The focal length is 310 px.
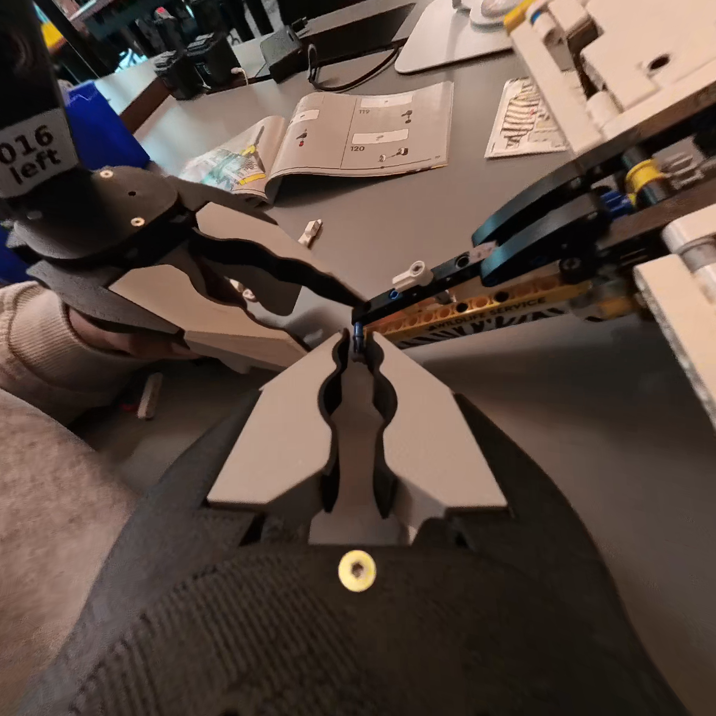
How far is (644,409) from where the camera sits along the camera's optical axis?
0.137 metres

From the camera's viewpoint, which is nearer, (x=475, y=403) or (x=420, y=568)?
(x=420, y=568)

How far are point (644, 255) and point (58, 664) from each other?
15.5 cm

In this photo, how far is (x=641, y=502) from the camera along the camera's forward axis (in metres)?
0.124

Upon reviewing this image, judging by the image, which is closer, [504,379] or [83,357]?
[504,379]

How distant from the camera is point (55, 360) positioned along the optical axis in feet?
0.659

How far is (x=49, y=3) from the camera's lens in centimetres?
101.6

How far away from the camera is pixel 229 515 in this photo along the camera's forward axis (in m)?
0.062

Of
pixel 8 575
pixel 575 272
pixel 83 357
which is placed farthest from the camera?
pixel 83 357

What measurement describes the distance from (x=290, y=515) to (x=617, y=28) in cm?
19.8

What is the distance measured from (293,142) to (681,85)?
0.297 m

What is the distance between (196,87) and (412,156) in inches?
22.48

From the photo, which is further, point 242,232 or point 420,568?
point 242,232

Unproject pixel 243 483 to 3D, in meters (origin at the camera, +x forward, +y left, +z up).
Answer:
(0.068, 0.025, -0.028)

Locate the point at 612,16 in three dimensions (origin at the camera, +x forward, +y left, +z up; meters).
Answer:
(0.118, -0.098, 0.131)

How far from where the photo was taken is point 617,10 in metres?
0.117

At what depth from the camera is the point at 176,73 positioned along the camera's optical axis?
0.550 meters

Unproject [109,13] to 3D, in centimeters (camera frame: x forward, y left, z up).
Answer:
(197.8, 158.1, 220.0)

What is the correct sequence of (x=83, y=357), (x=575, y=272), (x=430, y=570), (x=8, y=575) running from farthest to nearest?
(x=83, y=357) → (x=8, y=575) → (x=575, y=272) → (x=430, y=570)

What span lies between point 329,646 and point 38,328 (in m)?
0.260

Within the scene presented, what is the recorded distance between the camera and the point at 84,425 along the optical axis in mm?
268

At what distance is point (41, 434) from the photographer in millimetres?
192

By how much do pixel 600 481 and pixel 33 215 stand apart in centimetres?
28.0
